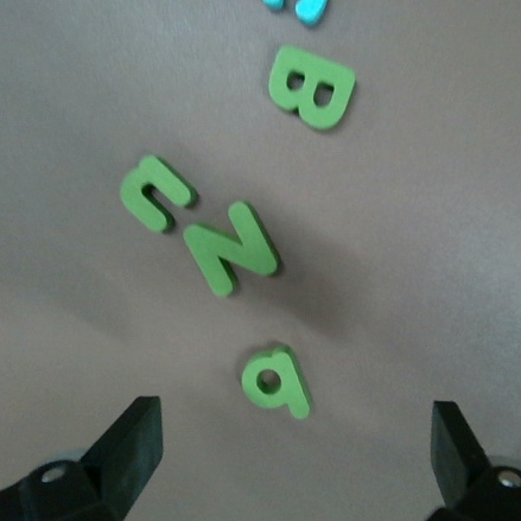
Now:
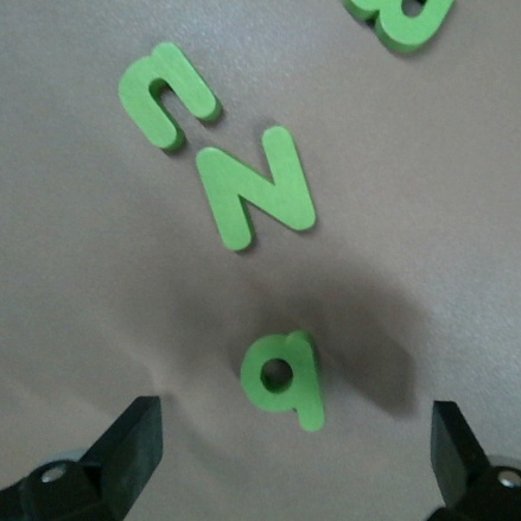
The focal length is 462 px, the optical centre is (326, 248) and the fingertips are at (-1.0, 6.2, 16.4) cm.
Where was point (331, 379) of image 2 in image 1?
[311, 377]
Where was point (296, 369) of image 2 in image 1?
[282, 375]
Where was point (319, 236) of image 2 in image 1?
[284, 276]
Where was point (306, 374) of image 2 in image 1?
[290, 377]
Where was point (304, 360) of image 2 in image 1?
[287, 367]
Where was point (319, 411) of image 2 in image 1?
[305, 403]
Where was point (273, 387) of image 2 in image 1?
[268, 390]
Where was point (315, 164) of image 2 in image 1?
[272, 224]
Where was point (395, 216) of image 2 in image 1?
[340, 252]
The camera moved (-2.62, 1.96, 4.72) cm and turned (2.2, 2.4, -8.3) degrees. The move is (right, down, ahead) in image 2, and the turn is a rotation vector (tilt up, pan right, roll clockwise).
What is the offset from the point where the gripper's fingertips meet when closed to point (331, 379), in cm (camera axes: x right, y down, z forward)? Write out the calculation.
In image 1: (311, 377)
Lens distortion: small
With the camera's turn undone = (311, 377) rotated by (-2.2, -2.4, 8.3) degrees = (271, 392)
Shift in x = 271 - 331 = -60 px
Pixels from centre = 271 - 326 = -55 px
Depth = (focal length * move right - pixels from centre * move ahead) / shift = (462 * (-2.62) - (-55) * 4.72) / (-60) = (-1210.44 - (-259.6)) / (-60) = -950.84 / (-60) = 15.8 cm
Right of the camera = (x - centre x) * depth / focal length = (331 - 326) * 15.8 / 462 = 0.2 cm
Down from the camera = (y - centre y) * depth / focal length = (379 - 248) * 15.8 / 462 = 4.5 cm
Offset = (right, down, depth) - fingertips = (0.2, 4.5, 15.8) - (-1.0, 6.2, 16.4) = (1.2, -1.7, -0.6) cm
If I closed now, would that point be between the fingertips? maybe
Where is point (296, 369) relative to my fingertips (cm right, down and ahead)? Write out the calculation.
In image 1: (282, 375)
Lens distortion: small
With the camera's turn undone = (282, 375) rotated by (-2.2, -2.4, 8.3) degrees = (242, 386)
Shift in x = 242 - 296 = -54 px
Pixels from centre = 242 - 326 = -84 px
Depth = (focal length * move right - pixels from centre * move ahead) / shift = (462 * (-2.62) - (-84) * 4.72) / (-54) = (-1210.44 - (-396.48)) / (-54) = -813.96 / (-54) = 15.1 cm
Right of the camera = (x - centre x) * depth / focal length = (296 - 326) * 15.1 / 462 = -1.0 cm
Down from the camera = (y - centre y) * depth / focal length = (369 - 248) * 15.1 / 462 = 4.0 cm
Offset = (right, down, depth) - fingertips = (-1.0, 4.0, 15.1) - (-1.0, 6.2, 16.4) = (0.0, -2.2, -1.3) cm
If I closed now, would that point be between the fingertips? no
